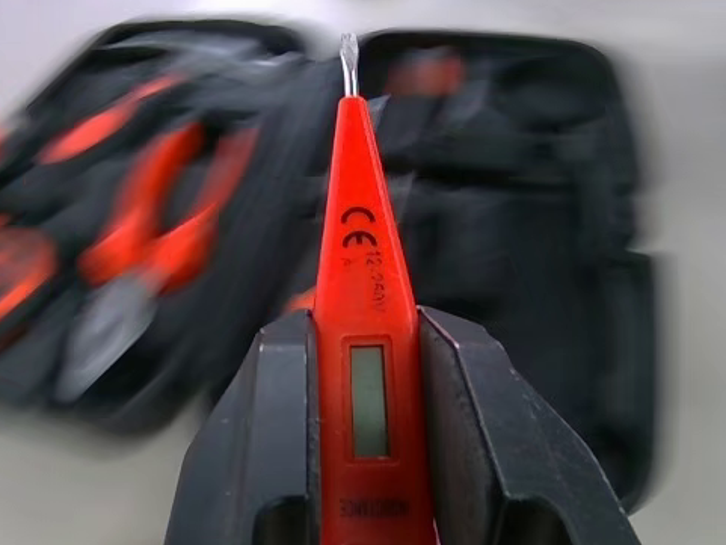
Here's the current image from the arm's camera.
1. Could you estimate how far the slim orange tester screwdriver at 366,343 is from the camera? Roughly is fine. Reply in plain English.
The camera is 9 centimetres from the slim orange tester screwdriver at 366,343.
2. Give me the depth of the point at 116,426. Roughly is fine. Reply in plain English.
It's roughly 18 centimetres from the lens.
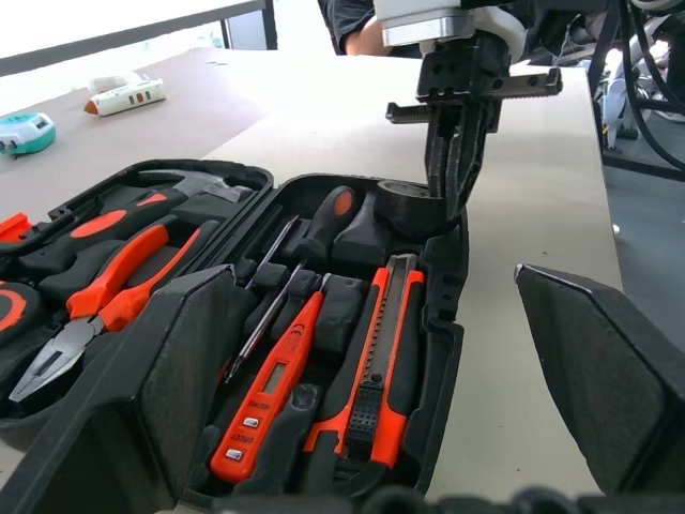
3. Could you estimate how far the knife at 382,371 is from the camera? Roughly is fine. Reply in plain English.
The camera is 19 centimetres from the knife at 382,371.
4. Give me the depth of the point at 567,220. Roughly is fine. Reply in plain English.
It's roughly 32 centimetres from the lens.
